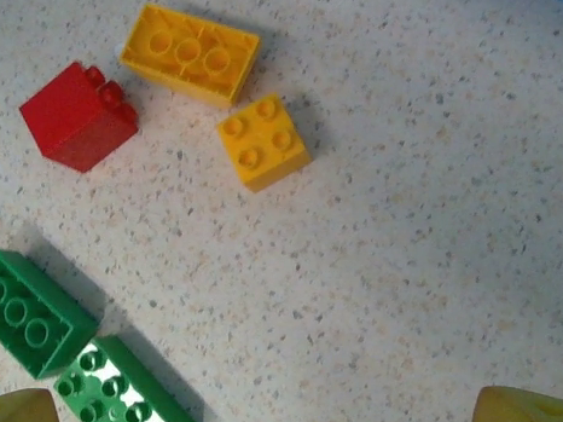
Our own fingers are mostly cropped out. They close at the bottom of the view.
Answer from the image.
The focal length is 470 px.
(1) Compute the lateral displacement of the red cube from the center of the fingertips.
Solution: left by 0.083 m
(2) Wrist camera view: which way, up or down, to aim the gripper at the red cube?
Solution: up
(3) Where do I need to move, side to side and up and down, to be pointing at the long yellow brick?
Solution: left by 0.034 m and up by 0.051 m
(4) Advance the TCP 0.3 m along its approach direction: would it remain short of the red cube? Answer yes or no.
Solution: no
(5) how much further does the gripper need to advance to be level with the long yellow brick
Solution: around 0.171 m
